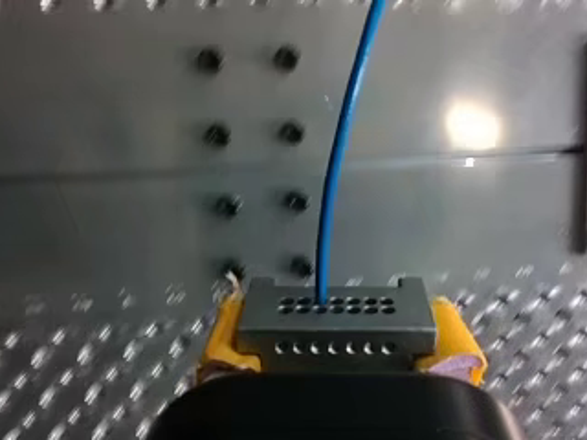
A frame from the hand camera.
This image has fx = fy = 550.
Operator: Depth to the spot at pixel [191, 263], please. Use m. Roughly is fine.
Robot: Depth: 0.24 meters.
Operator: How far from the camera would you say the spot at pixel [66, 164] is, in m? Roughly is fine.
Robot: Close to 0.23 meters.
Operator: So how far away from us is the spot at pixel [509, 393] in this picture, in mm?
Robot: Estimated at 265 millimeters.
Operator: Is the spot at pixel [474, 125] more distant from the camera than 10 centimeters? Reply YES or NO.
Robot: YES
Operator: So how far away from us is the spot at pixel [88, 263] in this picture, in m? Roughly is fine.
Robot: The depth is 0.24 meters.
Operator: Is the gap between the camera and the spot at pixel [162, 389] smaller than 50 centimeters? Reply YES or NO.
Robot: YES
